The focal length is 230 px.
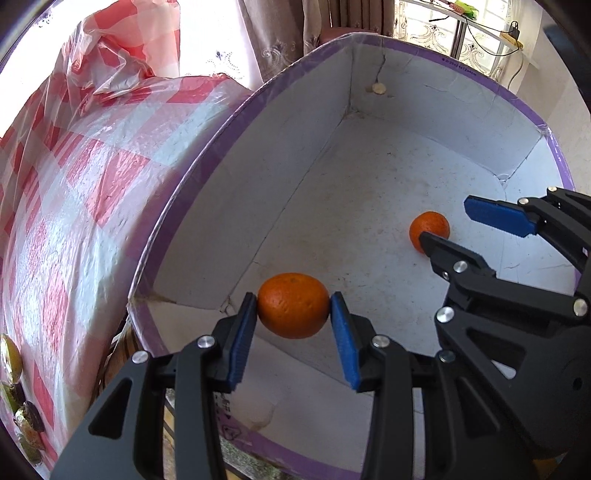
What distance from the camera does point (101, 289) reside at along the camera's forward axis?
0.09 meters

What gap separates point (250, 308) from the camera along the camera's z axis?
103 mm

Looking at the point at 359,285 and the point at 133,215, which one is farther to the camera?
the point at 359,285

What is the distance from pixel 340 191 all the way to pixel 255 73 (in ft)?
3.20

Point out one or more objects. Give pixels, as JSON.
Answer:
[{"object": "red-checked plastic cover", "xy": [74, 192]}]

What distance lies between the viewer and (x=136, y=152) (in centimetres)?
12.6

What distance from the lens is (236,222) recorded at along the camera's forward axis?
0.15 metres

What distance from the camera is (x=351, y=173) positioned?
225 mm

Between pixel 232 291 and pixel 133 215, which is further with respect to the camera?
pixel 232 291

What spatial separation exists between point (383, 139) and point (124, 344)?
0.32 meters

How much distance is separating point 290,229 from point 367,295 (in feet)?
0.30

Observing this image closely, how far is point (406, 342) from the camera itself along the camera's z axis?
0.16m

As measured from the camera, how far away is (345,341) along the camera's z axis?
81mm

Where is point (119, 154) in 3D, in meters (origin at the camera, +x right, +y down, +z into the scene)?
(-0.141, -0.071, 0.132)

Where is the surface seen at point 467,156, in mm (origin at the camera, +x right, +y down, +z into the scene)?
(221, -112, 212)

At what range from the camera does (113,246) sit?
3.90 inches

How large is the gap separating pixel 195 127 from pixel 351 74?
0.20 m

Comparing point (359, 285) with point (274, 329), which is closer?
point (274, 329)
